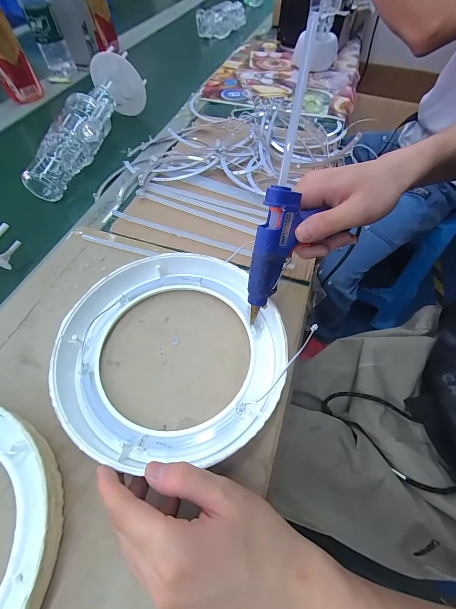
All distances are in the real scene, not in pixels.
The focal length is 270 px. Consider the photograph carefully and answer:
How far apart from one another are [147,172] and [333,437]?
46.8 centimetres

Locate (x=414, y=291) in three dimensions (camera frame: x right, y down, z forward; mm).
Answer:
(712, -49, 1018)

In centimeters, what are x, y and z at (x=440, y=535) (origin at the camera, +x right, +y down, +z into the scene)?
(21.5, 23.3, 26.9)

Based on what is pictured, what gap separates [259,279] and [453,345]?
239 mm

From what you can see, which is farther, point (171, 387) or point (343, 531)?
point (343, 531)

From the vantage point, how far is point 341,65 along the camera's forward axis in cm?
71.8

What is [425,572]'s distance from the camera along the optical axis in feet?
1.038

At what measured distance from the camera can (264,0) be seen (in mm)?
1080

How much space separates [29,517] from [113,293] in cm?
20.0

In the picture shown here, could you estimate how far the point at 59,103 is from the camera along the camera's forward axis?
1.974ft

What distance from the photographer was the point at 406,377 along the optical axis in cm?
35.1

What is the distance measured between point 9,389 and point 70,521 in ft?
0.437

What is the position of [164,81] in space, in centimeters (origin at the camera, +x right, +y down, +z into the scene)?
(-24.0, -84.8, 101.5)

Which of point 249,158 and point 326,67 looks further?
point 326,67

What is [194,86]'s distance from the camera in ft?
3.480

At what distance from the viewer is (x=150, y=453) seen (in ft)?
0.752

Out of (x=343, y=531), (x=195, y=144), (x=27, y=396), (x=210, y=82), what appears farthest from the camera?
(x=210, y=82)

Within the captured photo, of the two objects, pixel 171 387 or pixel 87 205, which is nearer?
pixel 171 387

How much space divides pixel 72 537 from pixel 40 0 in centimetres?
95.9

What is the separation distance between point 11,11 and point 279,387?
4.864 ft

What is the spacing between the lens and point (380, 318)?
1103mm

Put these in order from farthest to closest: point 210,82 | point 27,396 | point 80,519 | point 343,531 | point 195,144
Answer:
point 210,82 > point 195,144 > point 343,531 > point 27,396 > point 80,519

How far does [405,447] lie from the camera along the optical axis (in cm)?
30.7
